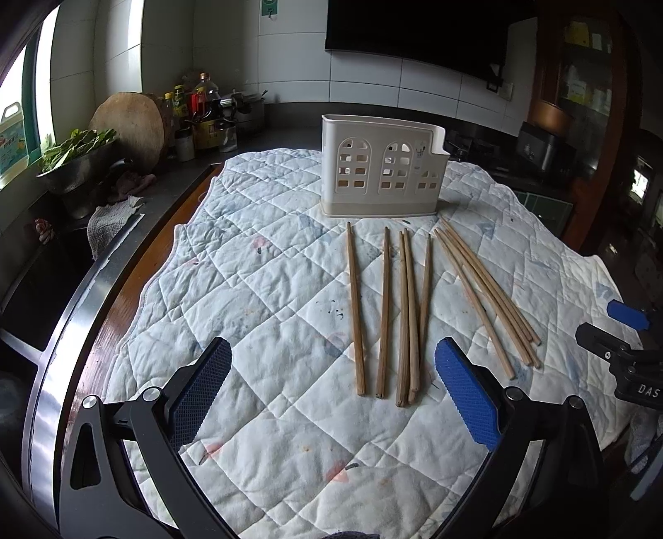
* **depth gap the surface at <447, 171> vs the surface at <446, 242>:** 25 cm
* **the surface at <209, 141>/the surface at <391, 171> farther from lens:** The surface at <209, 141>
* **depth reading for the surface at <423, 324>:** 23 cm
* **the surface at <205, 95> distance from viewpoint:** 62 cm
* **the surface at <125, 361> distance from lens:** 17 cm
